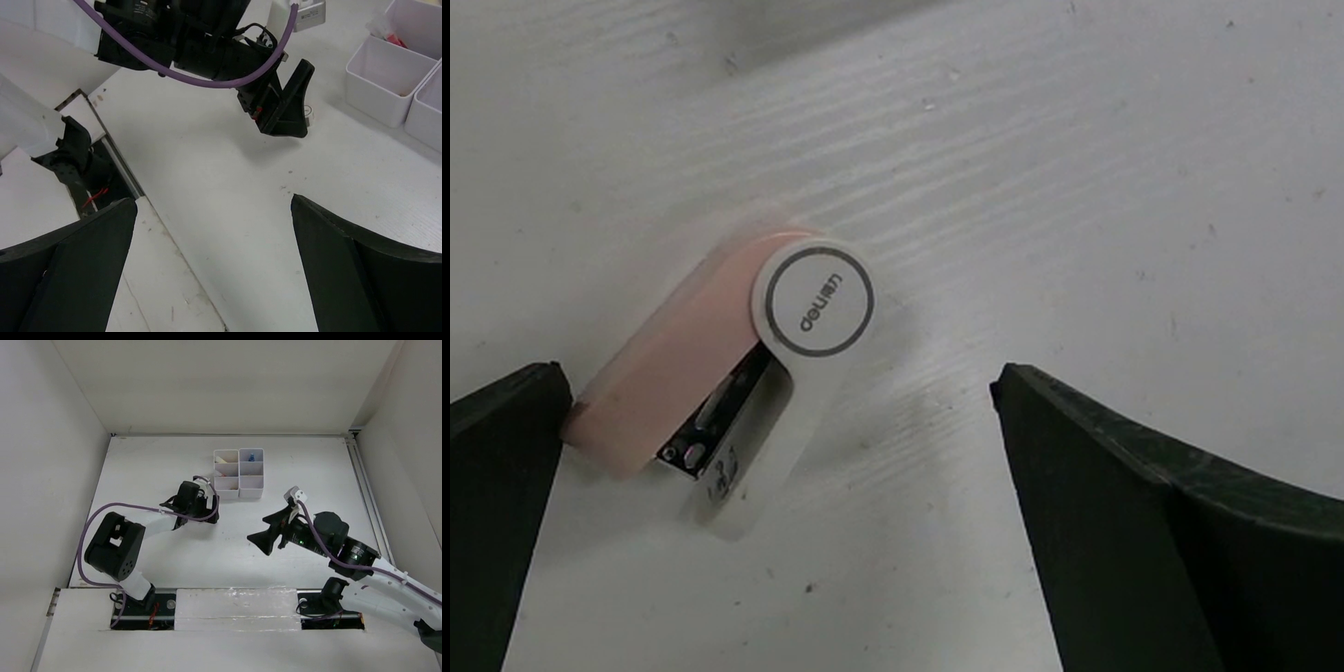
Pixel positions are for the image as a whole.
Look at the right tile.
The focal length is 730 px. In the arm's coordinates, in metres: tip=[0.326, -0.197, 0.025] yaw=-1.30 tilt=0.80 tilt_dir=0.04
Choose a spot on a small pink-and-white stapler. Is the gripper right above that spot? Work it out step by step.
Small pink-and-white stapler: pixel (722, 384)
Spot straight below the gripper: (782, 380)
Gap right in the picture ≈ -0.012 m
Gap up in the picture ≈ -0.001 m
Picture right, in the arm's axes = (cos(yaw), sin(yaw)) = (cos(-1.30), sin(-1.30)) = (0.267, -0.964)
Picture up, in the arm's axes = (-sin(yaw), cos(yaw)) = (0.964, 0.267)
Move = gap right × picture right + gap up × picture up = -0.012 × (0.267, -0.964) + (-0.001) × (0.964, 0.267) = (-0.004, 0.011) m
New position = tip + move = (0.326, -0.197) + (-0.004, 0.011) = (0.322, -0.186) m
Distance to move = √((-0.004)² + 0.011²) = 0.012 m
Lined up (within 0.02 m)? 0.012 < 0.02, so yes
